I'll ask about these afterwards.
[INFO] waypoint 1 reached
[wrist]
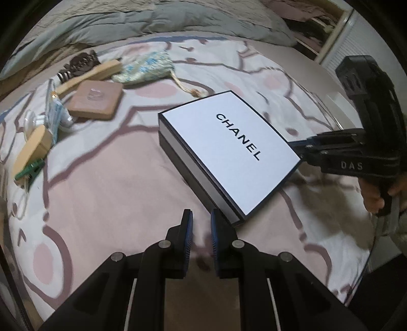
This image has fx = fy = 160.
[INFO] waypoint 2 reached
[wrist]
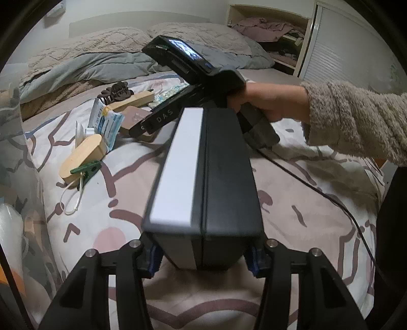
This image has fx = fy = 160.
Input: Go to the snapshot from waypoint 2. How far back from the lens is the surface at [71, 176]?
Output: 15.5 cm.
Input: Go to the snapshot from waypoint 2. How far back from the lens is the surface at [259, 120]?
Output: 19.3 cm.
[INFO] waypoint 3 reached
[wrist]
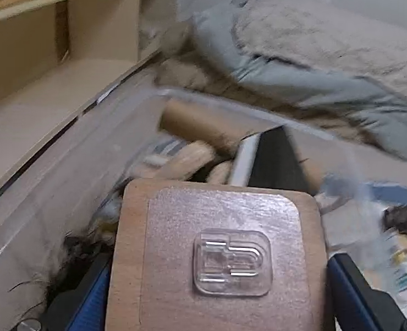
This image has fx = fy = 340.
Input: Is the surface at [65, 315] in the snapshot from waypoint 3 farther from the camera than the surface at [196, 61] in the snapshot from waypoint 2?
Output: No.
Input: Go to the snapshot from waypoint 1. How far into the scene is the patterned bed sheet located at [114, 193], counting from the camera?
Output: 13.1 cm.
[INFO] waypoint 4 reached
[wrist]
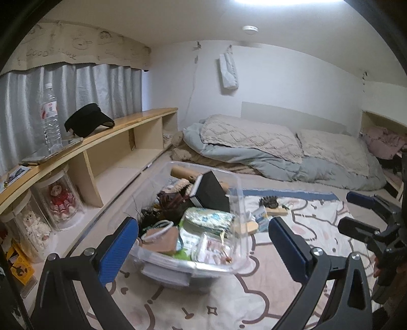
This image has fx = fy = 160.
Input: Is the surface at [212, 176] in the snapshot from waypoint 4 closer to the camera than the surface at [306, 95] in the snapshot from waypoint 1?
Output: No.
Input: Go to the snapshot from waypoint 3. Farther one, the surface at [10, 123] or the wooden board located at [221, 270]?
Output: The surface at [10, 123].
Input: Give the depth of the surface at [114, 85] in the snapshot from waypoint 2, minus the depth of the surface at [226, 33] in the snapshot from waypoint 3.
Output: -52.7 cm.
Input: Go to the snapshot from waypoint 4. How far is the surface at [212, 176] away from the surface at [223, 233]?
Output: 18.8 cm.
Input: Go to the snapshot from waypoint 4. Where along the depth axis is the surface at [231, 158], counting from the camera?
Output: 91.6 cm.
